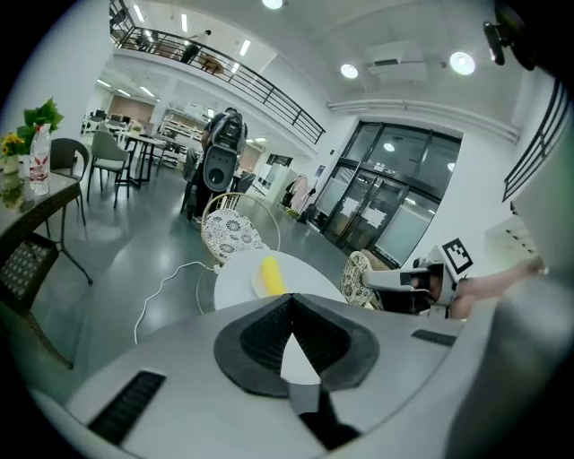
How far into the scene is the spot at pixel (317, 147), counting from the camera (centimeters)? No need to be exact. 512 cm
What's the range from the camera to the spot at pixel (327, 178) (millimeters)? 4835 mm
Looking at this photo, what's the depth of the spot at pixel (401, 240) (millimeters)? 2835 mm
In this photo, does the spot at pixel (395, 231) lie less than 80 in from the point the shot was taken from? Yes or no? No
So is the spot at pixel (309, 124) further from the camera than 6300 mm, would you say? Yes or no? No
